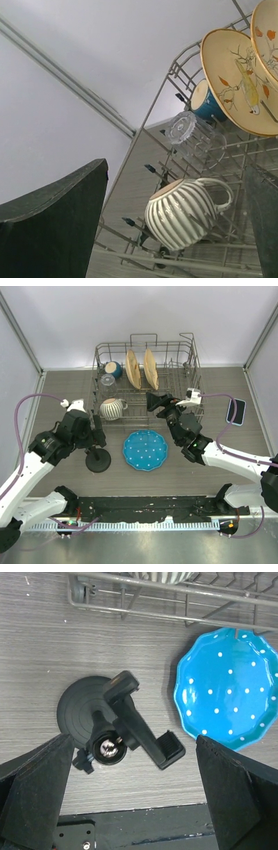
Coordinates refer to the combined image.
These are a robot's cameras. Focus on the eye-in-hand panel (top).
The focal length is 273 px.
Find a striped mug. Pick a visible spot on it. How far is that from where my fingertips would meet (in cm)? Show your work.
Where the fingertips would meet: pixel (173, 170), depth ≈ 14.9 cm
Striped mug: pixel (181, 214), depth ≈ 35.6 cm
Forward = object depth - fingertip depth = 35.6 - 14.9 = 20.7 cm
Right of the fingertips ≈ 0.6 cm
Down from the fingertips ≈ 8.2 cm
Distance = sqrt(forward^2 + right^2 + down^2) = sqrt(20.7^2 + 0.6^2 + 8.2^2) = 22.3 cm
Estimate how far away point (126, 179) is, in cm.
75.1
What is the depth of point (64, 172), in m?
0.758
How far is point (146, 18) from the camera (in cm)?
59.5
